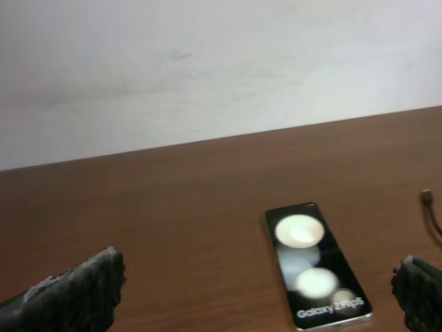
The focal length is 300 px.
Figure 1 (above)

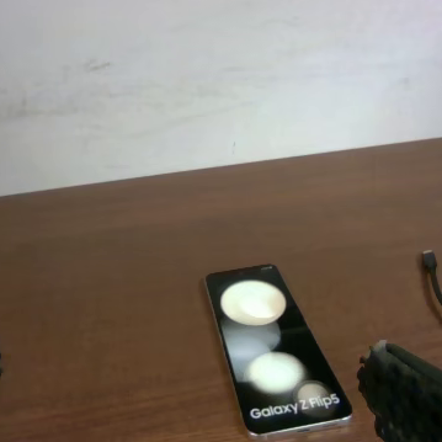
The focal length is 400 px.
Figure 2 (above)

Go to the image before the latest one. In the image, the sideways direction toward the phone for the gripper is right.
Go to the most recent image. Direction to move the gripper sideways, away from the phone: left.
